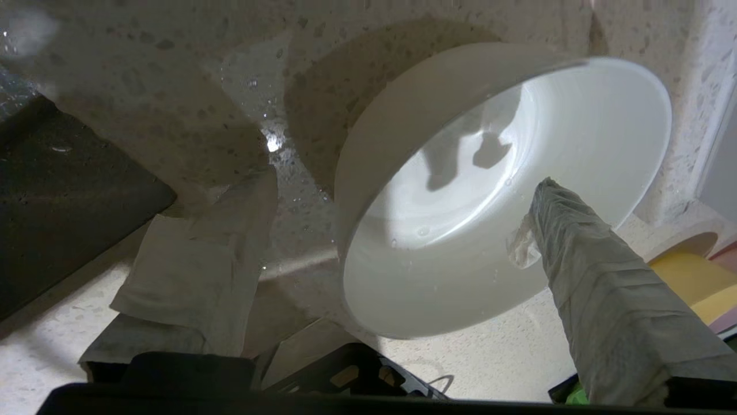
Query: Now find how far the white bowl at x=501, y=196 is from point x=473, y=142. Tell me briefly.
Result: They're about 3.7 cm apart.
Query: Find the distance between the white bowl at x=501, y=196 and the camera. Tell me briefly.
Result: The depth is 18.6 cm.
Query: Compare the depth of point x=680, y=148 and point x=34, y=252; which is closer to the camera? Tell me briefly.
Result: It looks like point x=34, y=252 is nearer.
Query: I want the one farther from the camera, point x=473, y=142 or point x=25, y=234. Tell me briefly.
Result: I'd go with point x=473, y=142.
Query: please estimate depth for point x=440, y=192
Tell me briefly.
Result: 17.9 cm or so.
